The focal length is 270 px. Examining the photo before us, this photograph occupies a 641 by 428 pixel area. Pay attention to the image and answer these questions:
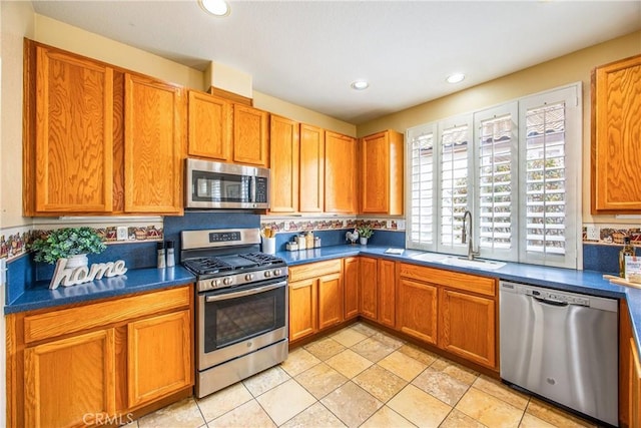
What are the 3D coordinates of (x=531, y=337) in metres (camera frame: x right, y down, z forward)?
(1.54, 0.90, 1.94)

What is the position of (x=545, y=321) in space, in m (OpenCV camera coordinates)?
(1.58, 0.76, 1.88)

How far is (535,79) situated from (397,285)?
89.6 inches

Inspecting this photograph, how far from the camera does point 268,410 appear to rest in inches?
72.2

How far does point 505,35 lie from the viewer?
1952 millimetres

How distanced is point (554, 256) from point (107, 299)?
10.8 feet

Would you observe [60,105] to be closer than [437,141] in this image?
Yes

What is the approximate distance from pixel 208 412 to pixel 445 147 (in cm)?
319

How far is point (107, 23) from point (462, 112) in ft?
10.4

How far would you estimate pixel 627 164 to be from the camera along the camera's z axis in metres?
1.74

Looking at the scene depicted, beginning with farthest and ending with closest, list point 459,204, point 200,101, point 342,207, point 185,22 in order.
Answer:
point 342,207, point 459,204, point 200,101, point 185,22

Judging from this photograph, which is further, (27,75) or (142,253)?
(142,253)

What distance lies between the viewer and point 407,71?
248 cm

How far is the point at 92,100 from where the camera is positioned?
177 cm

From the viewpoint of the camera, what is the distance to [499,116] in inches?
100

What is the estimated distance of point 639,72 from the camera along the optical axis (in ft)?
5.58

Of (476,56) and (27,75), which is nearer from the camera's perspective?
(27,75)

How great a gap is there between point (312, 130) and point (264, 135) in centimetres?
67

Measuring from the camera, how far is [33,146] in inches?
62.2

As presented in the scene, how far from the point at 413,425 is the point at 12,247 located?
2.58 metres

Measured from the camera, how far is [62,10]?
1.75 metres

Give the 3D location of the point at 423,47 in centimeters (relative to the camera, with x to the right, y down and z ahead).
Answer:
(81, -131, 210)

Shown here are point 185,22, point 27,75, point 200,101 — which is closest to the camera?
point 27,75
